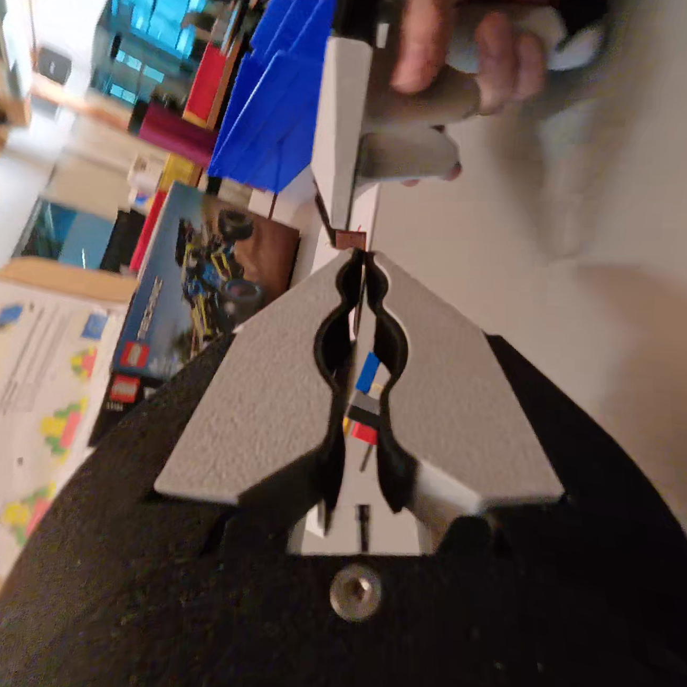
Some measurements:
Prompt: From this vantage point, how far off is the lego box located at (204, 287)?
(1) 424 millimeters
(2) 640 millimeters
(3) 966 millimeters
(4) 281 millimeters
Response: 1

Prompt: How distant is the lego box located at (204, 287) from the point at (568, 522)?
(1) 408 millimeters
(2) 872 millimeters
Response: 1

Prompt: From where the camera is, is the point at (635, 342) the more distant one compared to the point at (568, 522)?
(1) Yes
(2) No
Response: 1

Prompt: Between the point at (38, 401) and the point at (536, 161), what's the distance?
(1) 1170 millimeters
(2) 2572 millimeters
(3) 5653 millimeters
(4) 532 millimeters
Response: 4

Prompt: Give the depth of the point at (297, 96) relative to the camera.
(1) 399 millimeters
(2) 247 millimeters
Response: 1

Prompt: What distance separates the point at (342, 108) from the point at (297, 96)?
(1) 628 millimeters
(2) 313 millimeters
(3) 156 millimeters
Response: 2

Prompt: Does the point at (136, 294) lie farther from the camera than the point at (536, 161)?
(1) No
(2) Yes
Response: 2

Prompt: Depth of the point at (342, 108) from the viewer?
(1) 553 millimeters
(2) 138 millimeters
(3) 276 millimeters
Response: 2

